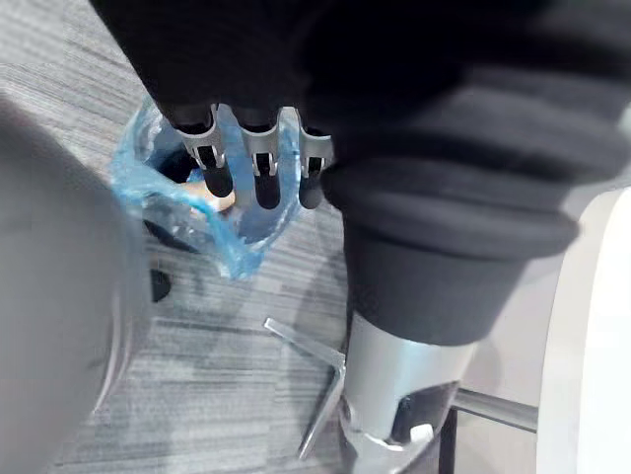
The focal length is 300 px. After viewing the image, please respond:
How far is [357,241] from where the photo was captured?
2.83 inches

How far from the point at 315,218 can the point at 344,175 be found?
26.87 inches

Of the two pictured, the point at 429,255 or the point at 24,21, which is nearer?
the point at 429,255

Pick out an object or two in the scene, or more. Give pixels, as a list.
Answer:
- blue bag (202, 216)

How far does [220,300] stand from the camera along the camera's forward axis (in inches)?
23.85

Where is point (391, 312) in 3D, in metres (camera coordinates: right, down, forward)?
(0.016, 0.016, 0.071)

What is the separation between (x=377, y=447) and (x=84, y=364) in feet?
0.440

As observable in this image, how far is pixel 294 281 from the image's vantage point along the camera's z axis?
69.7 cm

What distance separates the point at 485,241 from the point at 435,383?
0.046 metres

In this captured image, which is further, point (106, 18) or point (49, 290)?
point (49, 290)

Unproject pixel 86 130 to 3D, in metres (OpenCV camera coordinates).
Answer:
(-0.408, -0.200, 0.512)

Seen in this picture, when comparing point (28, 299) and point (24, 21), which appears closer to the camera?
point (28, 299)

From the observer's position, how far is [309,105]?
68 millimetres

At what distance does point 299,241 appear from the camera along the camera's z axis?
28.21 inches

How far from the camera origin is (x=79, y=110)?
509 millimetres

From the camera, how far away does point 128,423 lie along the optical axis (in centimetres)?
50.4

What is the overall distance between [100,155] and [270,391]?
22.07 inches

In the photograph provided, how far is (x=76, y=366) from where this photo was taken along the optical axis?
0.133 meters
